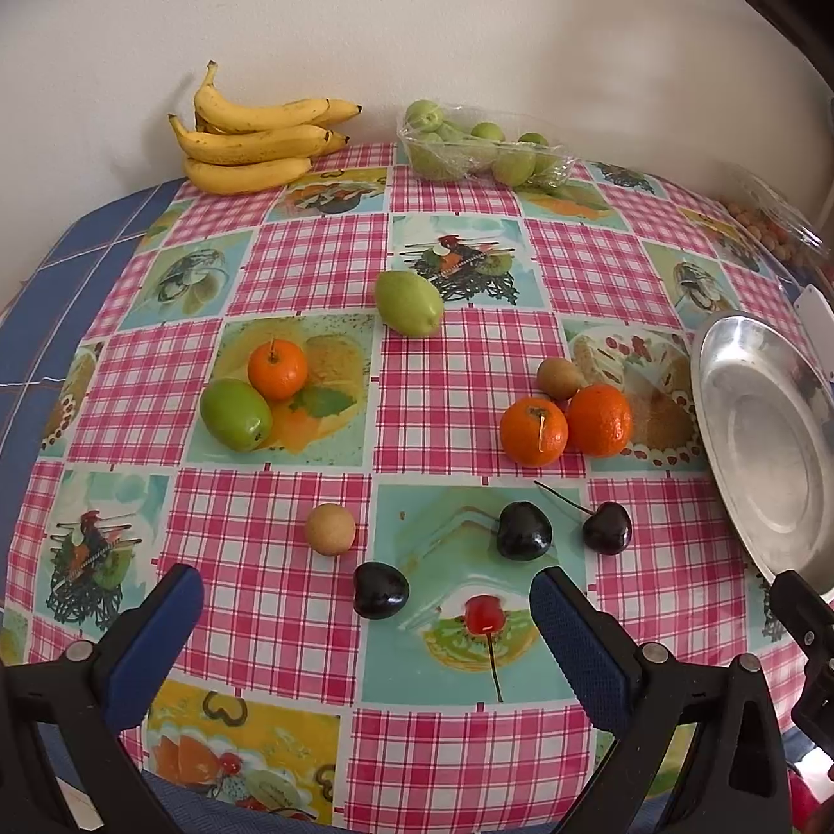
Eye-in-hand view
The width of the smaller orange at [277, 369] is 4 centimeters.
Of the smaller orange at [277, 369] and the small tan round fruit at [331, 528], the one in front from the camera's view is the small tan round fruit.
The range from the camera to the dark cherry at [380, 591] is 17 centimeters.
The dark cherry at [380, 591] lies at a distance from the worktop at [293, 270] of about 25 centimeters.
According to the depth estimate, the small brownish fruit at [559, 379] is 20 centimeters from the camera.
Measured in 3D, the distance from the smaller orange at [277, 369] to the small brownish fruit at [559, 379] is 16 centimeters.
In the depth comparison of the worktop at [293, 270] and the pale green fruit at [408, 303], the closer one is the pale green fruit.
